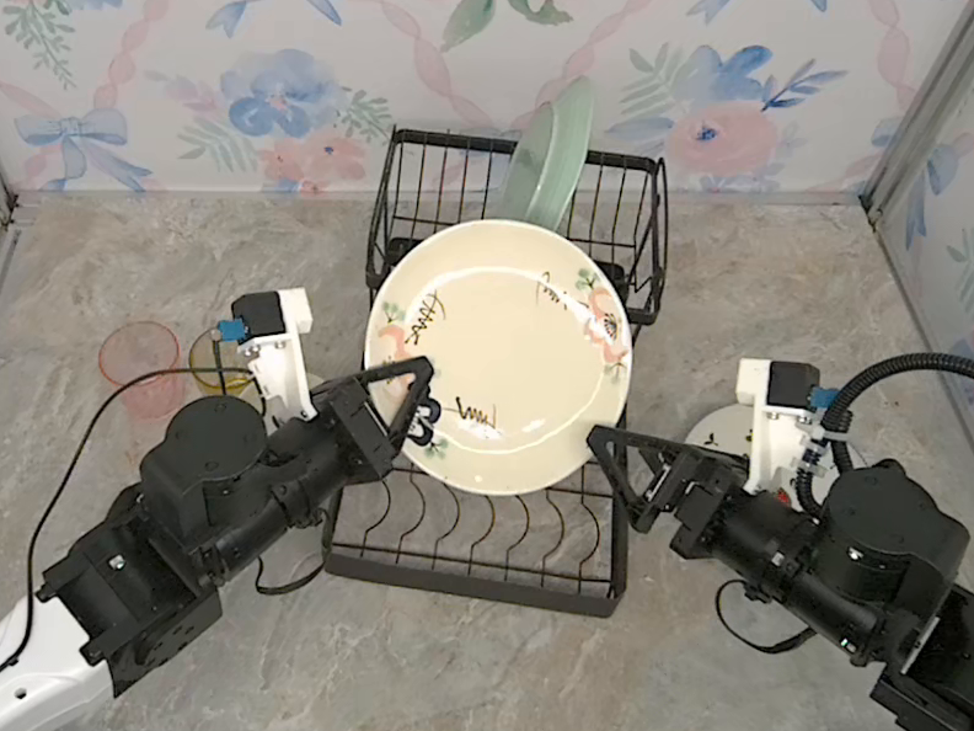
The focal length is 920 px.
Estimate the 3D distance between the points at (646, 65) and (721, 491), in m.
0.675
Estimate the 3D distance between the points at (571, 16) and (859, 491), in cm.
70.0
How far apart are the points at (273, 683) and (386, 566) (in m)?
0.148
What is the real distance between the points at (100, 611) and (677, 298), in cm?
83.2
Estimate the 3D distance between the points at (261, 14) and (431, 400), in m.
0.586
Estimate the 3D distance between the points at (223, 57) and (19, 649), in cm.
76.8
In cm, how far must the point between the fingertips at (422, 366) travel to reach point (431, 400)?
2.6
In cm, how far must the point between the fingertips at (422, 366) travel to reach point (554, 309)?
10.7
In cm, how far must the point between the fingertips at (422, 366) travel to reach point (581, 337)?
12.1
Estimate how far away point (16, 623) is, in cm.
49.8
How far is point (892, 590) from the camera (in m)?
0.510
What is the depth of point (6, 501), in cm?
95.3
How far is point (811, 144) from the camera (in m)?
1.204
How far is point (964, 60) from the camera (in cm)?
106.2
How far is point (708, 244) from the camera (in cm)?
118.6
